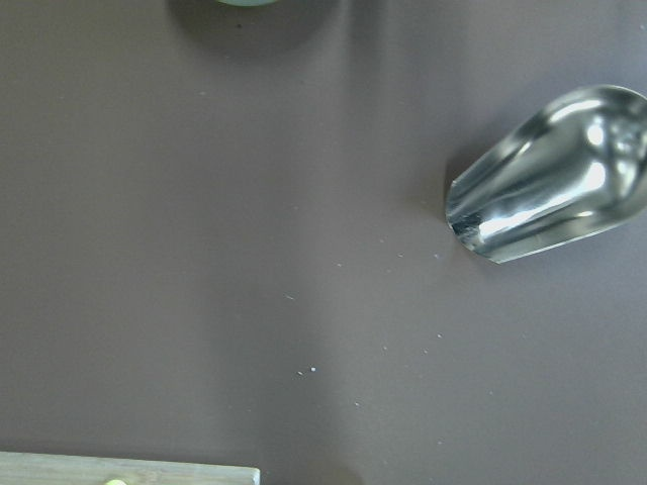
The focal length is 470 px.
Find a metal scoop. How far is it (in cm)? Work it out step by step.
Pixel: (551, 193)
Opposite edges: (533, 116), (572, 240)
Size in the image = sqrt((572 - 533)^2 + (240 - 116)^2) = 130 px
Physical size ≈ 9.5 cm
Distance = focal length * physical size / size in the image = 470 * 9.5 / 130 = 34.3 cm
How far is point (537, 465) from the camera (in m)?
0.371
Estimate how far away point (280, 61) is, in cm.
36.1
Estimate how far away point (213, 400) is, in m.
0.381
